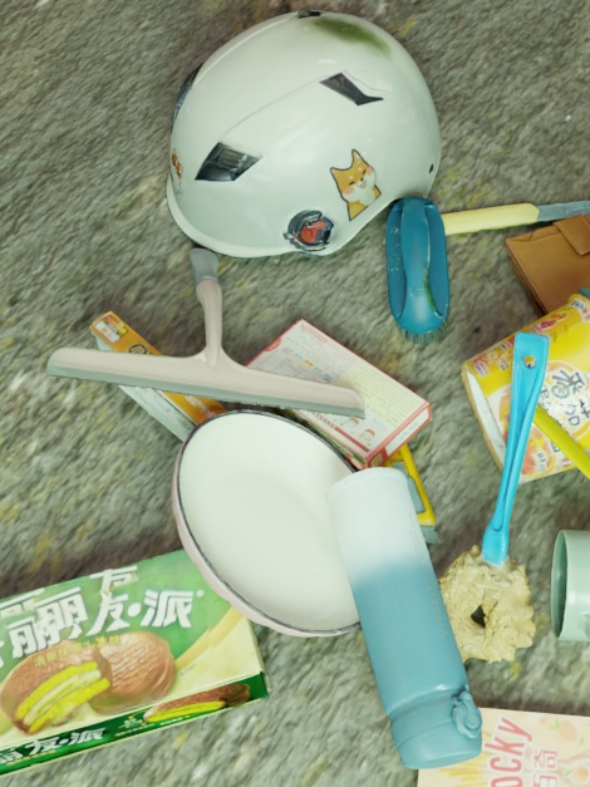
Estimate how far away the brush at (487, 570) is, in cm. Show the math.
Edges: (518, 333), (501, 662)
True size across the line of sight ~ 24.1 cm
Apparent size = sqrt((518 - 501)**2 + (662 - 333)**2) = 329 px
Focal length ~ 1150 px
Distance from the camera = focal length * true size / apparent size = 1150 * 24.1 / 329 = 84.2 cm
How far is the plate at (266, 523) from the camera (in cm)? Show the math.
Edges: (267, 411), (267, 627)
True size across the line of sight ~ 16.3 cm
Apparent size = 627 - 411 = 216 px
Distance from the camera = focal length * true size / apparent size = 1150 * 16.3 / 216 = 86.8 cm
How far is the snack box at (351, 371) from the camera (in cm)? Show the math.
Edges: (277, 337), (405, 443)
True size across the line of sight ~ 14.0 cm
Apparent size = sqrt((405 - 277)**2 + (443 - 337)**2) = 166 px
Distance from the camera = focal length * true size / apparent size = 1150 * 14.0 / 166 = 97.0 cm
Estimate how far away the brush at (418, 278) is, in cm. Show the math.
Edges: (414, 195), (421, 343)
True size across the line of sight ~ 13.2 cm
Apparent size = sqrt((421 - 414)**2 + (343 - 195)**2) = 148 px
Distance from the camera = focal length * true size / apparent size = 1150 * 13.2 / 148 = 102.6 cm
